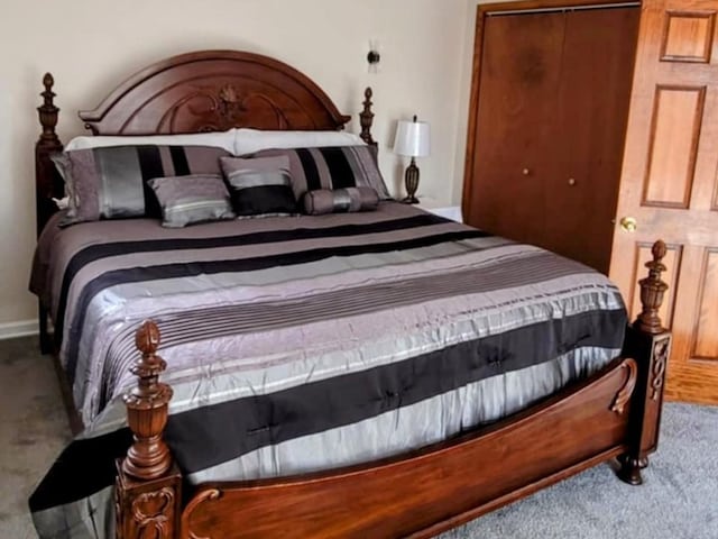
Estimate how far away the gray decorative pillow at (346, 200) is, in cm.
350.0
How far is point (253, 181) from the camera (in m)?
3.363
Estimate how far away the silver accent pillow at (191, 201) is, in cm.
316.0
